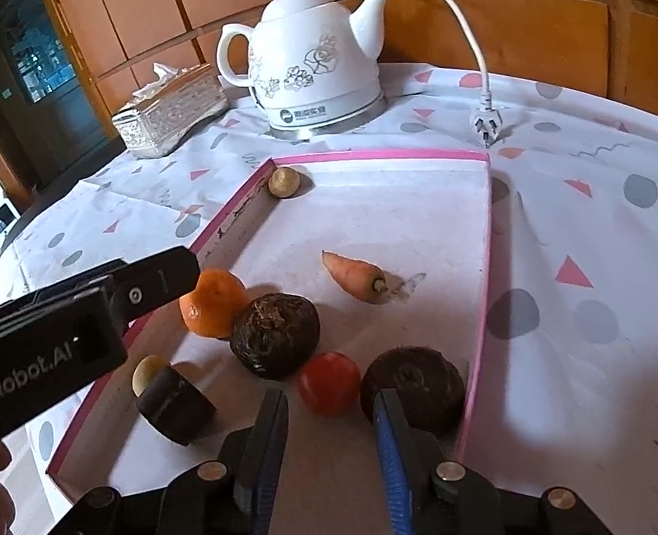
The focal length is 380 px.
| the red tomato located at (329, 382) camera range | 0.156 m |
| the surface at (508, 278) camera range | 0.191 m |
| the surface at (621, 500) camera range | 0.101 m |
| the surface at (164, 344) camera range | 0.221 m |
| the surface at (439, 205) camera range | 0.262 m |
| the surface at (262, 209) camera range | 0.307 m |
